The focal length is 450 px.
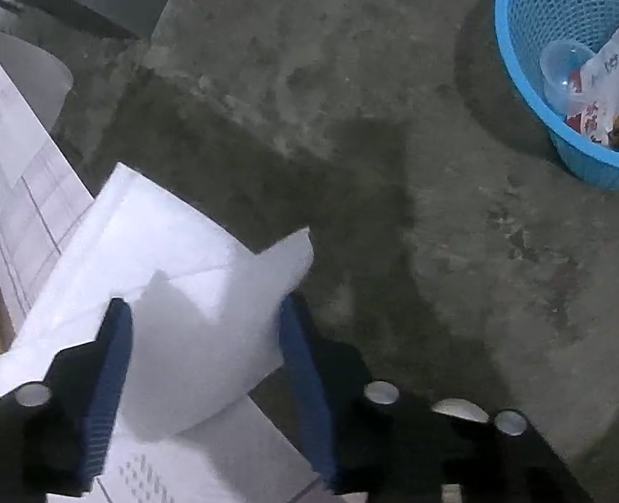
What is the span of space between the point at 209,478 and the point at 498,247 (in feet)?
1.643

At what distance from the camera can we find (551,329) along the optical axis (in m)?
0.480

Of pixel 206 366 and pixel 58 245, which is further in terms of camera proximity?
pixel 58 245

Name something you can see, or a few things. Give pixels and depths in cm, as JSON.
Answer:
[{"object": "blue basket", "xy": [563, 10], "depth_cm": 38.4}]

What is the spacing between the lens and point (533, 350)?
1.602 ft

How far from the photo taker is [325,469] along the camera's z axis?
0.075 metres

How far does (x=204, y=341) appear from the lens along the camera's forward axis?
12.5 cm

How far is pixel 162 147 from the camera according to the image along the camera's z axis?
0.889 metres

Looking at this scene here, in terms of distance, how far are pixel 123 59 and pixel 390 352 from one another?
3.223 ft

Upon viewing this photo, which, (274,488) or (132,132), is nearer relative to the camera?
(274,488)

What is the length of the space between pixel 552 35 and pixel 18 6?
2436 mm

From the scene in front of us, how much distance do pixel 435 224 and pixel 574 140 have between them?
0.935ft

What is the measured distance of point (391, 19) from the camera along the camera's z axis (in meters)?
0.642

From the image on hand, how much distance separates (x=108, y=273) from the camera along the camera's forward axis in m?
0.143

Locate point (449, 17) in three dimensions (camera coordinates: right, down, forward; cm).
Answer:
(22.9, -33.5, 59.1)

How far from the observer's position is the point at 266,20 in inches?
30.82

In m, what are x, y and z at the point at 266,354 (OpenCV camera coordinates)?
(-0.011, 0.028, 0.120)
